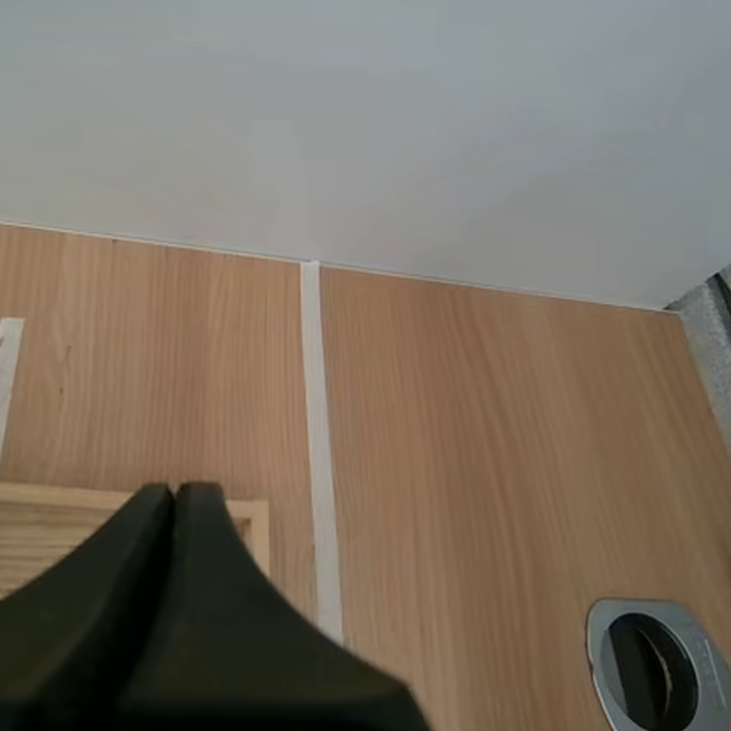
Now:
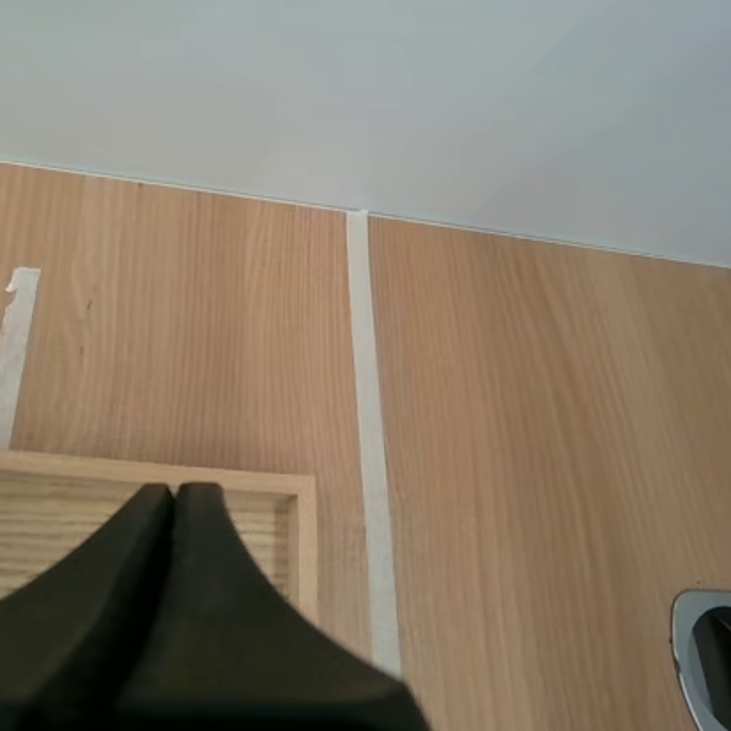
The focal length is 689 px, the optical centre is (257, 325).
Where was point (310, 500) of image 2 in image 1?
[264, 523]
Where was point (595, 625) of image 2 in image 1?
[519, 632]
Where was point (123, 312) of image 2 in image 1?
[98, 357]
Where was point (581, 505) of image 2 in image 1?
[508, 525]
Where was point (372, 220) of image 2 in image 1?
[324, 270]
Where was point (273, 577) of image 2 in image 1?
hidden
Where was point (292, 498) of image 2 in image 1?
[247, 521]
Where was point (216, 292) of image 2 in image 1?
[183, 338]
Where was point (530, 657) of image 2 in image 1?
[460, 661]
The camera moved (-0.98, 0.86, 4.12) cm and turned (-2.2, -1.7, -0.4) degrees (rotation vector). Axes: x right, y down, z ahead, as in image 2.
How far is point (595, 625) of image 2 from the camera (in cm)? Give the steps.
In image 1: (519, 632)
Lens distortion: small
Without the rotation = (519, 632) rotated by (2.2, 1.7, 0.4) degrees = (536, 606)
Disparity in x = 536 − 595 = -59 px
Pixels from centre = 536 − 257 = 279 px
Depth = (focal length × move right − pixels from centre × move ahead) ÷ disparity = (689 × (-0.98) − 279 × 4.12) ÷ (-59) = (-675.22 − 1149.48) ÷ (-59) = -1824.7 ÷ (-59) = 30.9 cm
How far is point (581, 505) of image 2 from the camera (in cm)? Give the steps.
In image 1: (508, 525)
Lens distortion: small
Without the rotation = (508, 525) rotated by (2.2, 1.7, 0.4) degrees = (527, 501)
Disparity in x = 527 − 581 = -54 px
Pixels from centre = 527 − 257 = 270 px
Depth = (focal length × move right − pixels from centre × move ahead) ÷ disparity = (689 × (-0.98) − 270 × 4.12) ÷ (-54) = (-675.22 − 1112.4) ÷ (-54) = -1787.62 ÷ (-54) = 33.1 cm
